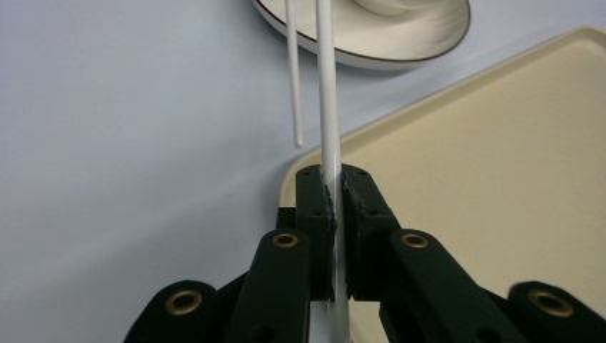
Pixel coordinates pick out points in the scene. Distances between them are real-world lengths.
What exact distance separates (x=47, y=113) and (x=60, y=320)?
0.11m

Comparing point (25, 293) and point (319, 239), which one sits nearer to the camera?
point (319, 239)

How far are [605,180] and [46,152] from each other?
368mm

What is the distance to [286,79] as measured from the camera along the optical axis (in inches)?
8.54

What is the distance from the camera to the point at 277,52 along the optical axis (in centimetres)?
22.6

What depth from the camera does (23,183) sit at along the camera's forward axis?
157mm

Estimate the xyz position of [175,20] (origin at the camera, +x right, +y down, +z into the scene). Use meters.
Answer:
(-0.091, -0.108, 0.220)

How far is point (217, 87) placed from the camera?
20.4cm

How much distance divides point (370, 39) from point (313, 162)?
12.3 cm

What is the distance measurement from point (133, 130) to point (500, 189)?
0.773 ft

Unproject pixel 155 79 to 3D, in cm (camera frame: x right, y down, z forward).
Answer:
(-9.5, -5.9, 19.7)

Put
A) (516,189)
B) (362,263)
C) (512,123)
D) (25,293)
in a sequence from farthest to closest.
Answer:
(512,123), (516,189), (25,293), (362,263)

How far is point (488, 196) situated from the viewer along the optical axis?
20.2cm

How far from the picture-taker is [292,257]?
0.06m

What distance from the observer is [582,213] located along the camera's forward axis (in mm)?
211

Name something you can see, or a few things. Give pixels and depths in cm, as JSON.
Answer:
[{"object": "white plate", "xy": [422, 36], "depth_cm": 24.9}]

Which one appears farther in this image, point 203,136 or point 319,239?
point 203,136

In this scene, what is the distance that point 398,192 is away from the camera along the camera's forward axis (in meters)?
0.19
